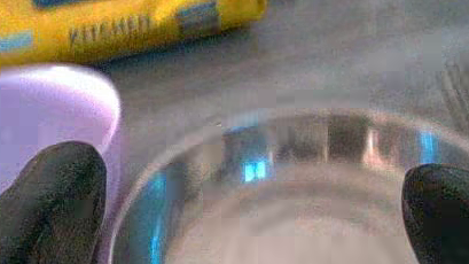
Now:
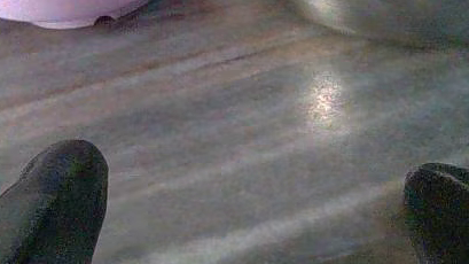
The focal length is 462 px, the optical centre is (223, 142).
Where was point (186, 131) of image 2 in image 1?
out of view
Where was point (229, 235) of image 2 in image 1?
out of view
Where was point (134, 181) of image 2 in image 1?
out of view
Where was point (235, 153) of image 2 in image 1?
out of view
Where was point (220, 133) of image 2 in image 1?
out of view
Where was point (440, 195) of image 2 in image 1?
on the gripper
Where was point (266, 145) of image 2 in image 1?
out of view
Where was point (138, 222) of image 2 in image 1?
out of view
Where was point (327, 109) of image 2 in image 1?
out of view
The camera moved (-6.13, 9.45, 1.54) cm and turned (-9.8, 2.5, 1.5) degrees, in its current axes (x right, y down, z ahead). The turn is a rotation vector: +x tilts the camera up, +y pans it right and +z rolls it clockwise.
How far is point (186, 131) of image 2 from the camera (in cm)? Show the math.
Same point in image 1: out of view, so can't triangulate
Depth by eye ~ 12.8 cm
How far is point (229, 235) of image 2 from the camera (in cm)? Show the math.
Same point in image 1: out of view, so can't triangulate
Depth by eye ~ 10.4 cm
